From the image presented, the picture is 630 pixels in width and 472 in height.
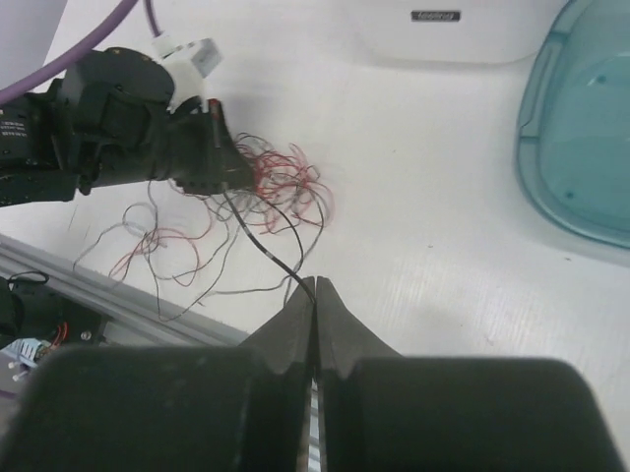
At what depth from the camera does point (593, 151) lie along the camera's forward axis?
0.395 m

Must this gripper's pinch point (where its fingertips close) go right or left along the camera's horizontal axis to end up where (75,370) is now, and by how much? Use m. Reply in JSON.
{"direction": "left", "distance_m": 0.020}

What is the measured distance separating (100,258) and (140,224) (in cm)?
8.2

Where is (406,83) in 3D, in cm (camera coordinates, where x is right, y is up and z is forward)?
(10.8, 18.8, 47.7)

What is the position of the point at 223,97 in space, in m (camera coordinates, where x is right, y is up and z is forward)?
(-0.138, 0.199, 0.556)

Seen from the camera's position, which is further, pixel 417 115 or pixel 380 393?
pixel 417 115

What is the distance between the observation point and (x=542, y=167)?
0.328 meters

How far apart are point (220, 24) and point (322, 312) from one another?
2.012ft

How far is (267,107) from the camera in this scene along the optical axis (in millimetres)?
531

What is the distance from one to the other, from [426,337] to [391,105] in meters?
0.279

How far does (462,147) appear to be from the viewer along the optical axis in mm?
440

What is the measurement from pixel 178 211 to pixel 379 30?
34.7 centimetres

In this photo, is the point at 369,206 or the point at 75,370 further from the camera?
the point at 369,206

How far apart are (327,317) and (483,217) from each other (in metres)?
0.366

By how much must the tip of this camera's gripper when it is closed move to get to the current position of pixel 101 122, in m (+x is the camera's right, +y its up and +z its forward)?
(-0.161, 0.102, 0.135)

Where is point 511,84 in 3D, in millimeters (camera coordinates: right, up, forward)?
(219, 172, 438)

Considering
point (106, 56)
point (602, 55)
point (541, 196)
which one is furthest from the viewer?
point (602, 55)

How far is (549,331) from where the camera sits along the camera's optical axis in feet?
1.240

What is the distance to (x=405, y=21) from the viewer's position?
1.272ft

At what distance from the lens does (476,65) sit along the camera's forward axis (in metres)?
0.448

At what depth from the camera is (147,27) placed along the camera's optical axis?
0.638 m

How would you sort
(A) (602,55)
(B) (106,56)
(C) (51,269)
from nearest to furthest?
1. (B) (106,56)
2. (A) (602,55)
3. (C) (51,269)

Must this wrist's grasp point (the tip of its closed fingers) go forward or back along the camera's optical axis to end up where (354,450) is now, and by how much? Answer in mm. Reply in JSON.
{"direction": "back", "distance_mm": 111}

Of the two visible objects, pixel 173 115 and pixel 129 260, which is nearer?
pixel 173 115

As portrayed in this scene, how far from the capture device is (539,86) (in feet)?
1.132

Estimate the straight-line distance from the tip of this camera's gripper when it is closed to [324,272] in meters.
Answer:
0.312

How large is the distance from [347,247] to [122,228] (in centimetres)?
34.3
